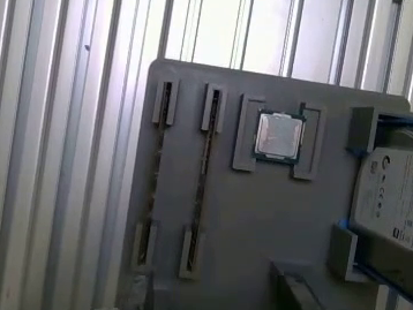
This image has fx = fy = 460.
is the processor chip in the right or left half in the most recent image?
Right
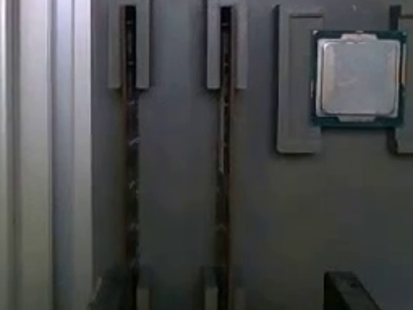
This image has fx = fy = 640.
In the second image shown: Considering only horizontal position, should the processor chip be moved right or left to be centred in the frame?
Left
